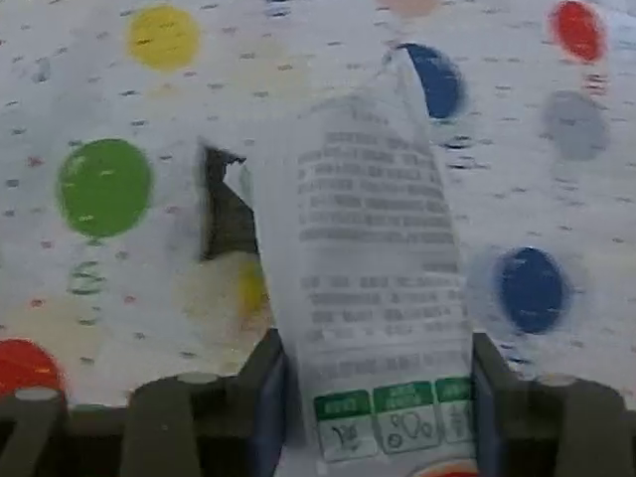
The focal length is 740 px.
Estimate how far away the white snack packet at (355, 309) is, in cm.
14.3
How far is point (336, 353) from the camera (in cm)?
13.3
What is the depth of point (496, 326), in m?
0.33
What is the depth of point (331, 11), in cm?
41.2
